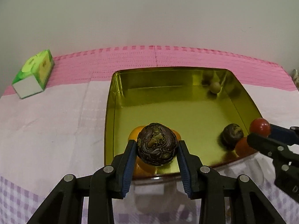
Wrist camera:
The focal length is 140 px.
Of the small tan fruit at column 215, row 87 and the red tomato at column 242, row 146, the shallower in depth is the red tomato.
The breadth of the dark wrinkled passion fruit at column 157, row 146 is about 3.5 centimetres.
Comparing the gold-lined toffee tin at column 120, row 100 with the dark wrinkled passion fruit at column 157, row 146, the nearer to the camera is the dark wrinkled passion fruit.
